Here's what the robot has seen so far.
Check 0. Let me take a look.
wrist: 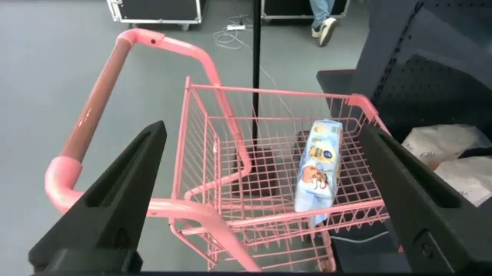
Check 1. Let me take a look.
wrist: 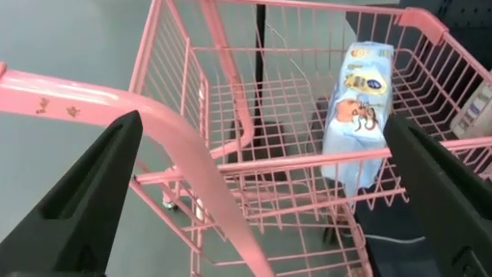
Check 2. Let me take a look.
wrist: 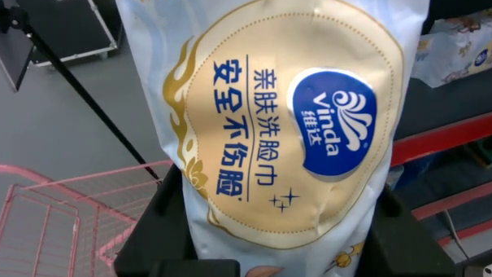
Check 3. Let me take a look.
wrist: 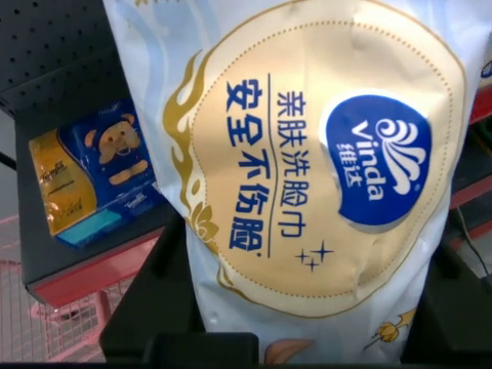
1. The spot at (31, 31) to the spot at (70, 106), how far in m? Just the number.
0.11
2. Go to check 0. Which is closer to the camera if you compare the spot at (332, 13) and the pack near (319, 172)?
pack near (319, 172)
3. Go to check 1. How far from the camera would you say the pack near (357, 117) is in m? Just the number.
0.40
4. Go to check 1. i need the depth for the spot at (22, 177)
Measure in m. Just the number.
1.09
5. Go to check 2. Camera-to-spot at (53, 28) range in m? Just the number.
1.98
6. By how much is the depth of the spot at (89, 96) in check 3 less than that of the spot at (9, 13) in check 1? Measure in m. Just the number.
1.27
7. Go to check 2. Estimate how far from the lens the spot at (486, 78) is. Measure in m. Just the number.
0.52
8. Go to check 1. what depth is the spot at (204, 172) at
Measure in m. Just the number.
0.27
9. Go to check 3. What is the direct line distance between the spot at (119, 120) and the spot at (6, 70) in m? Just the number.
0.22
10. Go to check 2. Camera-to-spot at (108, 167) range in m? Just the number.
1.66
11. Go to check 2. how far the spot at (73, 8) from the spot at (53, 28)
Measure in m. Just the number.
0.22
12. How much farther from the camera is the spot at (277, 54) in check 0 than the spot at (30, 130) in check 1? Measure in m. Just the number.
0.80
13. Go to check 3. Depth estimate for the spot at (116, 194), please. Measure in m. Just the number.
0.37
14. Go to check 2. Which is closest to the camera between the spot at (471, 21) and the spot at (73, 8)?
spot at (471, 21)
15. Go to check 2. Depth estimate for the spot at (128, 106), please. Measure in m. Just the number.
1.98
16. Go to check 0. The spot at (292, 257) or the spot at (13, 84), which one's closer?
spot at (292, 257)
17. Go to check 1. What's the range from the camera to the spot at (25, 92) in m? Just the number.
0.19
